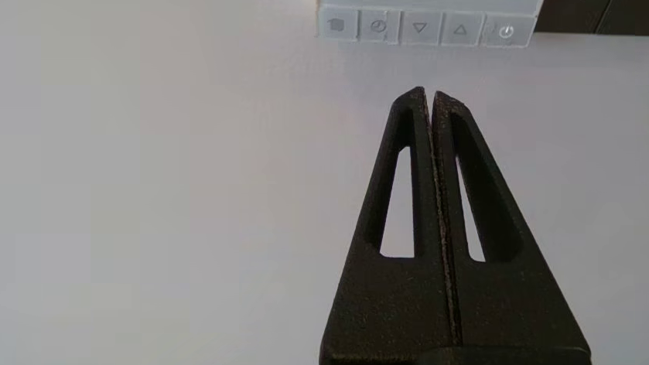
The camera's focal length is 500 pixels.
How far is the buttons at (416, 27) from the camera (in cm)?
19.7
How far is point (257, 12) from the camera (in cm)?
20.2
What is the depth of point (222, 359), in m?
0.410
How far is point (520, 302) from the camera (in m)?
0.079
